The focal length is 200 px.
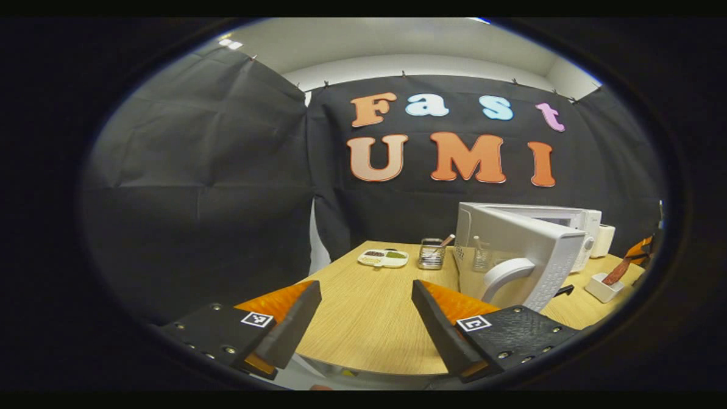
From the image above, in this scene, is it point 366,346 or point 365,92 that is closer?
point 366,346

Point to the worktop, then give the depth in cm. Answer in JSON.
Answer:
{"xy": [365, 325], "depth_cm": 27.8}

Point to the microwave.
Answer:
(527, 247)

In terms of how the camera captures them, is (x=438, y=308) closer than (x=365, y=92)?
Yes

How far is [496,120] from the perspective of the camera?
784mm

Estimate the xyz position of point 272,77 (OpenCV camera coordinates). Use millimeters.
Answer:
(-561, -889, 860)

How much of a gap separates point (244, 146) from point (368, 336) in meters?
0.907

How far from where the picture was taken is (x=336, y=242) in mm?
1172

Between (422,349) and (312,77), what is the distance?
79.76 inches

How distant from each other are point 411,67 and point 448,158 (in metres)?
0.964

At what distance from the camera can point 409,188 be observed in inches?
37.33

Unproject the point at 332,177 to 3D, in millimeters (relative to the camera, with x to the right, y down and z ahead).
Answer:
(-189, -185, 1162)

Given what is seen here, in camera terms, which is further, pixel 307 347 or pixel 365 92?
pixel 365 92

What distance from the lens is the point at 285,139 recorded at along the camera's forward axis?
3.264ft

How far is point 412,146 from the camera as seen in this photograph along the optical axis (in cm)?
93.8

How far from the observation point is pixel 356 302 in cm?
35.9

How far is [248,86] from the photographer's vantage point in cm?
70.2

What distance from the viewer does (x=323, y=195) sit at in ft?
3.819

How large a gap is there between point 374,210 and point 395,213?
11.2 cm
